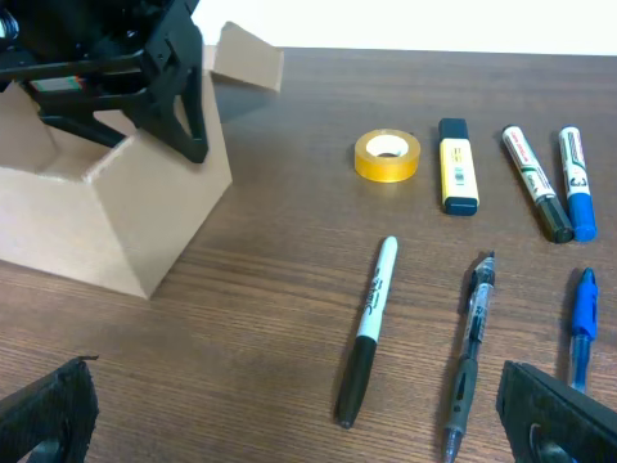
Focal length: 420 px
Q1. I need the width of the tape roll. Tell me briefly.
A1. Width-wise, the tape roll comes in at 2.0 inches.

Q2. Distance of the tape roll from the lens? Tell me briefly.
A2. The depth of the tape roll is 14.3 inches.

